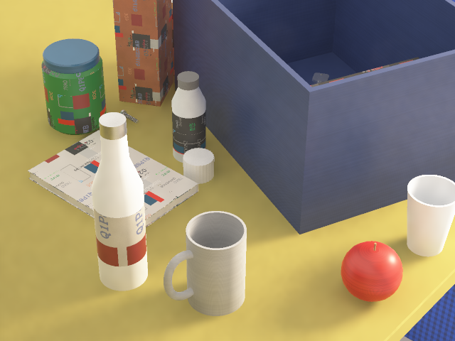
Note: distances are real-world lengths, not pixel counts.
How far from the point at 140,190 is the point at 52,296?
18.1cm

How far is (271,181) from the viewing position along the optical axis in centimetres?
130.6

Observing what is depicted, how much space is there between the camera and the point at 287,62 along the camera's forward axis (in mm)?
1621

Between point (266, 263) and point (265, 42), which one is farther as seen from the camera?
point (265, 42)

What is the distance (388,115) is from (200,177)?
0.285m

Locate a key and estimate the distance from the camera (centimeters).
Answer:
[320, 77], 157.9 centimeters

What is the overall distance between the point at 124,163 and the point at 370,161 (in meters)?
0.344

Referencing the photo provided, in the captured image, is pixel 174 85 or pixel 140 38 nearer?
pixel 140 38

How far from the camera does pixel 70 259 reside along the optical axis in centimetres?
122.5

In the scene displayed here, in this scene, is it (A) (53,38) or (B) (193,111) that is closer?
(B) (193,111)

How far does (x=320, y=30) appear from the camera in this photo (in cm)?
161.7

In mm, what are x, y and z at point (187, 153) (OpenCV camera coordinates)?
(-57, -25, 1362)

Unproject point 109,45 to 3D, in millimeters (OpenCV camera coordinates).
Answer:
(-205, -217, 1673)

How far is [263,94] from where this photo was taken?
1.256 m

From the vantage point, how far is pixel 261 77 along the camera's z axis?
1248 mm

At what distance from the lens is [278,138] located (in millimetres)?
1250

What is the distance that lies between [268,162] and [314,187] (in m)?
0.093

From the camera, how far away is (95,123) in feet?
4.747
